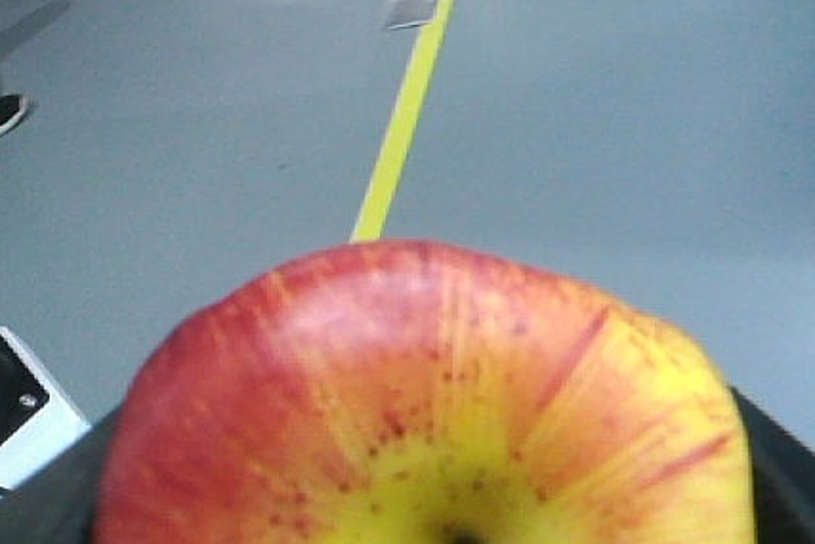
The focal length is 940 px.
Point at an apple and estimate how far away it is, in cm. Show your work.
Pixel: (432, 493)
Edge pixels: (105, 470), (749, 470)
Apparent size = 749 − 105 = 644 px
Real size ≈ 6.2 cm
Distance from the camera = focal length × real size ÷ apparent size = 940 × 6.2 ÷ 644 = 9.0 cm
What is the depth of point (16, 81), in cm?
250.1
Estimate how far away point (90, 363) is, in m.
1.71
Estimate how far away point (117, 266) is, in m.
1.86
